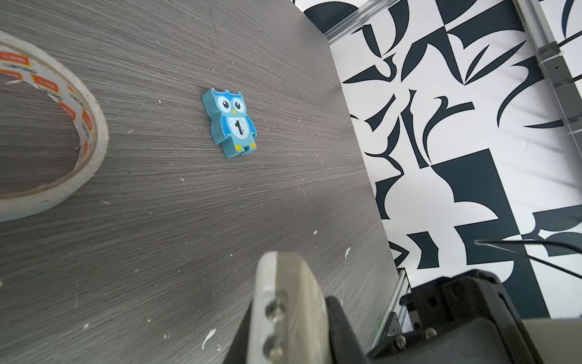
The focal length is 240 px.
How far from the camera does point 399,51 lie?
2.277 feet

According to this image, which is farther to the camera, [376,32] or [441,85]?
[376,32]

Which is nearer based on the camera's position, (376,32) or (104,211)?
(104,211)

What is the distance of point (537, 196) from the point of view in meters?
0.56

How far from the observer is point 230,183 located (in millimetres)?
265

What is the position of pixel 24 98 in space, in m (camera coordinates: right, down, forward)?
(-0.163, -0.048, 0.147)

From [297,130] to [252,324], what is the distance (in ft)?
1.25

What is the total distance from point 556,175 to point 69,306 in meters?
0.83

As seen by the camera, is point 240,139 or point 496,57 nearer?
point 240,139

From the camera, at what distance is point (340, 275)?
410 mm

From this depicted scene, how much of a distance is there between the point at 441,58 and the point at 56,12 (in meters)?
0.77

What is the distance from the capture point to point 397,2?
686 mm

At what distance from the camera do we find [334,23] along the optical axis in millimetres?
746

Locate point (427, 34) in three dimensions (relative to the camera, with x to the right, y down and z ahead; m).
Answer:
(0.377, -0.380, 0.653)

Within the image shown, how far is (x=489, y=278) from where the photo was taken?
137 millimetres

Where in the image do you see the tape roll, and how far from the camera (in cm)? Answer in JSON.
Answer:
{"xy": [88, 148], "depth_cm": 15.2}

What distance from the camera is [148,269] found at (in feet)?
0.59

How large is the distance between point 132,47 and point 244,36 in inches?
7.68
